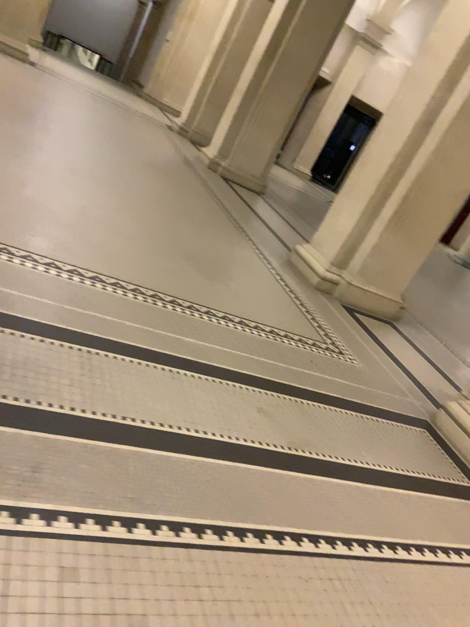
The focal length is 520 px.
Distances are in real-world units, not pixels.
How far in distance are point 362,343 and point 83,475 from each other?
305 cm

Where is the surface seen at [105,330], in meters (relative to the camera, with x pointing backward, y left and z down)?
(-2.57, 0.64, 0.12)

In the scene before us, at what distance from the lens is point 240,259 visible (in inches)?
188

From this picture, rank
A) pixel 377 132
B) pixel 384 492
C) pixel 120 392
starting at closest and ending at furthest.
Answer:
1. pixel 120 392
2. pixel 384 492
3. pixel 377 132

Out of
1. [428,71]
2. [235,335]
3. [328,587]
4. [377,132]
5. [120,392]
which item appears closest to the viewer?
[328,587]

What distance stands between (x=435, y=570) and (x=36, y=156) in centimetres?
427

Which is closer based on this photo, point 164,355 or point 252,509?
point 252,509

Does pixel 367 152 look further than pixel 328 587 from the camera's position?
Yes

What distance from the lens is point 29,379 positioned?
1.99 m

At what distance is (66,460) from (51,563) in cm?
39

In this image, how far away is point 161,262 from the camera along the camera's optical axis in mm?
3775

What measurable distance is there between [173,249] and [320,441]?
2106mm

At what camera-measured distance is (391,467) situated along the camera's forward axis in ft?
8.84

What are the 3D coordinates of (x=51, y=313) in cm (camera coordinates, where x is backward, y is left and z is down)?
(-247, 87, 3)

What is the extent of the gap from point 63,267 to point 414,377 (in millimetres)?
2827

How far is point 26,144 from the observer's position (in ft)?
15.6

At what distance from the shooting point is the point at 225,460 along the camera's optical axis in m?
2.14

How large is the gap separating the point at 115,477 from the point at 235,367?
1.23m

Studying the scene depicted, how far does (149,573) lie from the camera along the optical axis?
1483 mm

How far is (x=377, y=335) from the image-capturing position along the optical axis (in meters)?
4.70

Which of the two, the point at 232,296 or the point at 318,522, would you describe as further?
the point at 232,296

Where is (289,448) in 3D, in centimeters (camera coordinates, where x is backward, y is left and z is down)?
(-244, -25, 66)

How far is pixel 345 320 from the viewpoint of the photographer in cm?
462
